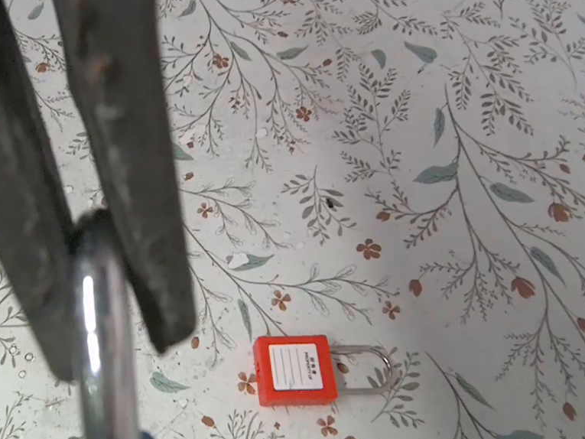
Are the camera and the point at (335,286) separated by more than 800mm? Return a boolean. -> false
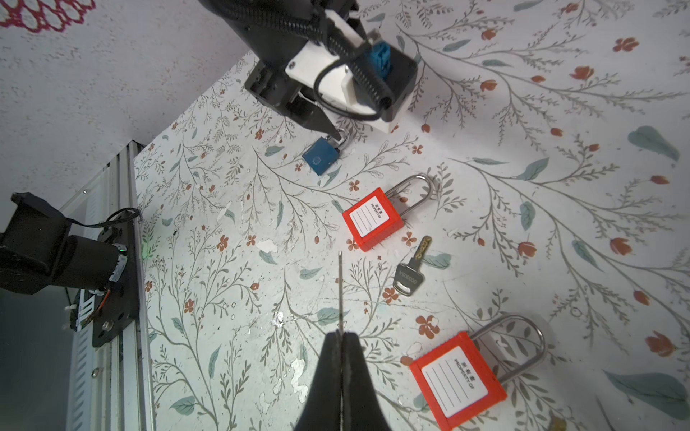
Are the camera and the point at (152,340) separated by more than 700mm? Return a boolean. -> false
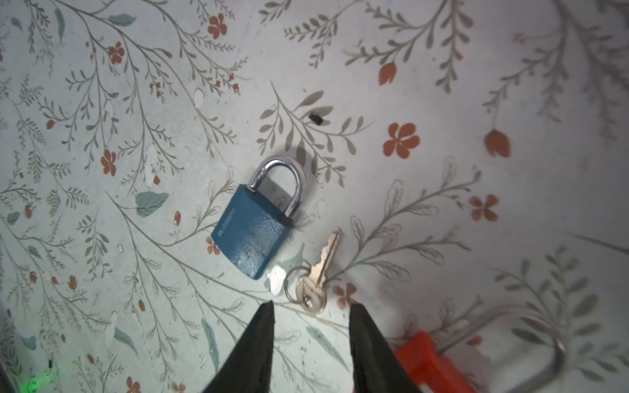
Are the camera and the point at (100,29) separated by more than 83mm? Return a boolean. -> true
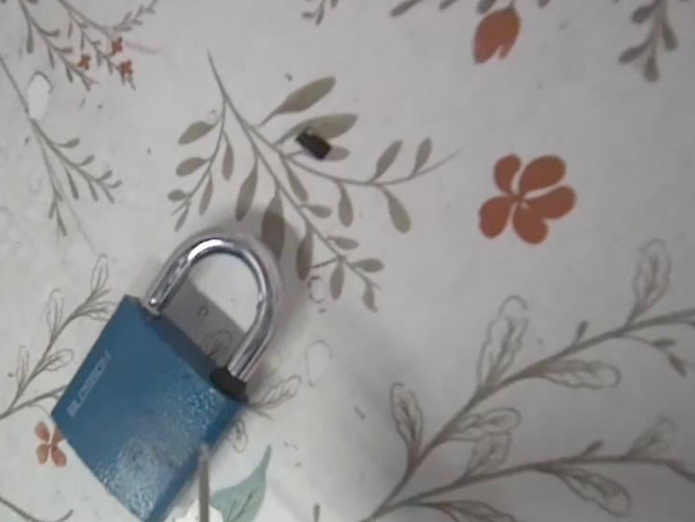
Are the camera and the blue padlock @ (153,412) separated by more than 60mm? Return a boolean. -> true
